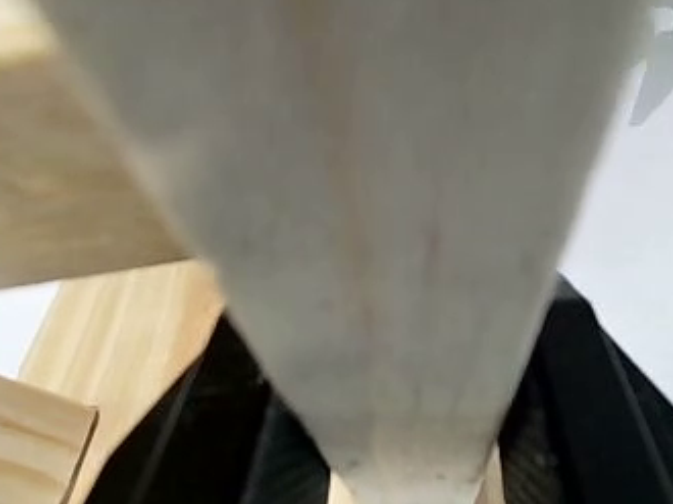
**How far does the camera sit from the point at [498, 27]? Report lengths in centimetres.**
Close to 3.6 cm.

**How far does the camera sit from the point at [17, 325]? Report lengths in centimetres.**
Close to 24.0 cm.

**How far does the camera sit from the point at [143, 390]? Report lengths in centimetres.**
Close to 20.1 cm.

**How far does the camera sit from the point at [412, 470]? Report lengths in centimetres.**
Close to 8.0 cm.

